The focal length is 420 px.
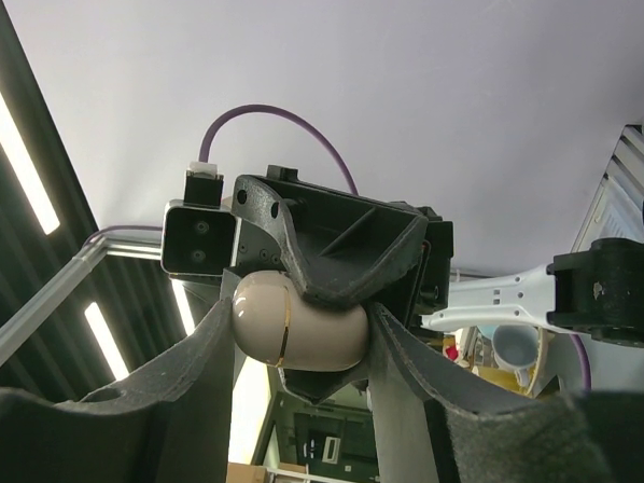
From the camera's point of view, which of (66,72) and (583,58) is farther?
(66,72)

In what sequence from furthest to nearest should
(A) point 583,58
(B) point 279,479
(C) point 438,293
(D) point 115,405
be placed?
(B) point 279,479 → (A) point 583,58 → (C) point 438,293 → (D) point 115,405

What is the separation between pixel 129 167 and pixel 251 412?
13.193ft

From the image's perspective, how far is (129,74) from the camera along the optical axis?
66.1cm

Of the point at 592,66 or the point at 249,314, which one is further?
the point at 592,66

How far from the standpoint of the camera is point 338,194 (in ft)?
0.673

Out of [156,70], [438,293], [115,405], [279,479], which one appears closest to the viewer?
[115,405]

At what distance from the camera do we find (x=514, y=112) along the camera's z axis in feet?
1.996

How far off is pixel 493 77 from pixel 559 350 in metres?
0.463

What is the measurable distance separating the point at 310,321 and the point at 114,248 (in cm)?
87.7

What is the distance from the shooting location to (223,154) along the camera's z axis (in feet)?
2.376

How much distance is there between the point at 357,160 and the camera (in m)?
0.692

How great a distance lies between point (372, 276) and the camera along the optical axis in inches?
5.53

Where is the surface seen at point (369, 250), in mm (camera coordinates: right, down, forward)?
(20, 4, 173)

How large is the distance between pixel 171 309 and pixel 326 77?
145.06 inches

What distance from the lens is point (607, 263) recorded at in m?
0.358

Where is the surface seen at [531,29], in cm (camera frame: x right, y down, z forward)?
(26.8, -27.0, 54.3)

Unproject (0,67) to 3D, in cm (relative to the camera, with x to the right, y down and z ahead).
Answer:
(-157.2, -85.1, 201.4)

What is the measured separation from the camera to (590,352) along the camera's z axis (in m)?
0.621

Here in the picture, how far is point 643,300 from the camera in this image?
13.50 inches

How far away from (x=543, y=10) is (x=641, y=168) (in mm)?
235

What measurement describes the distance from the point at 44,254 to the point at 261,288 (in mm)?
2856

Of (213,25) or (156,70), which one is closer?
(213,25)
